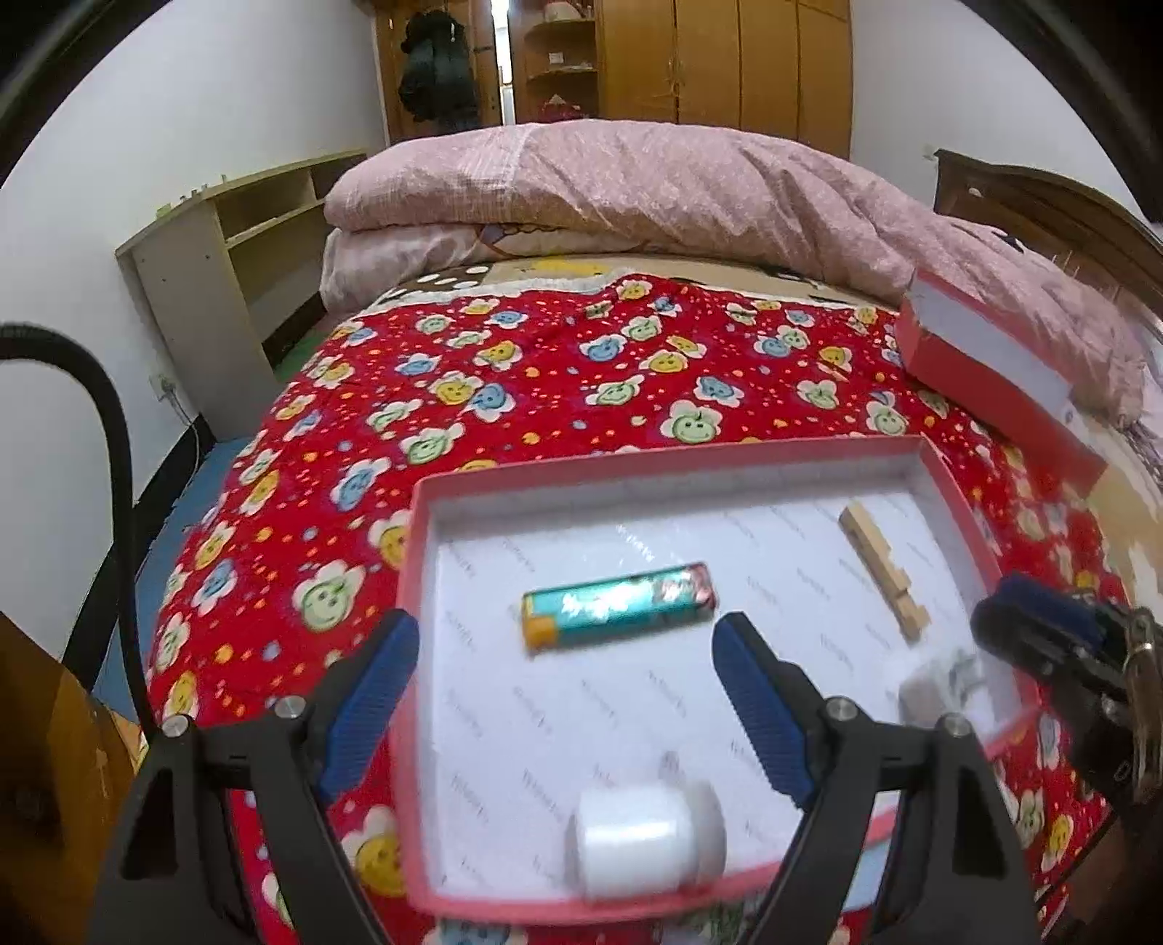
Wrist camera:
To pick up the teal pack, how wide is it across? Tell me briefly.
=> Best guess: 24mm.
Tell me which of the white jar and the wooden clothespin is more distant from the lens. Tell me briefly.
=> The wooden clothespin.
What is the distance between the camera and the teal pack? Answer in a sentence.
=> The camera is 171mm from the teal pack.
Distance from camera: which is greater, the pink-rimmed shallow box or the folded pink quilt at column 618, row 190? Answer in a sentence.
=> That's the folded pink quilt.
